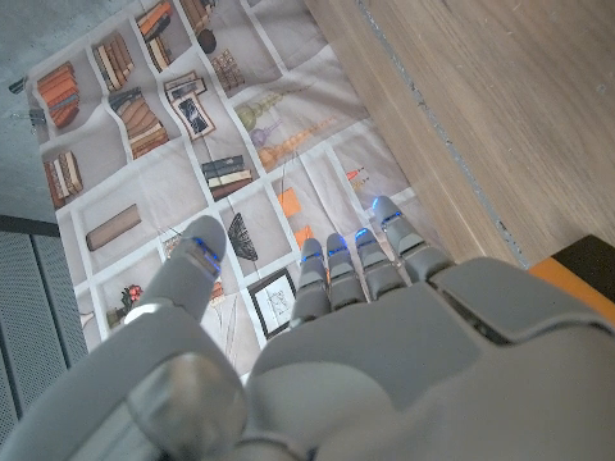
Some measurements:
Distance of point 126,228 from the lens? [mm] Format: JSON
Answer: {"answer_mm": 759}
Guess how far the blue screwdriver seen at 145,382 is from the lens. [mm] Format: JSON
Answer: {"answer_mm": null}
What's the camera depth reading for the printed bookshelf backdrop seen at 180,142? [mm] Format: JSON
Answer: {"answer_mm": 768}
Nearer to camera: point 529,26, or point 236,316? Format: JSON
Answer: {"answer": "point 529,26"}
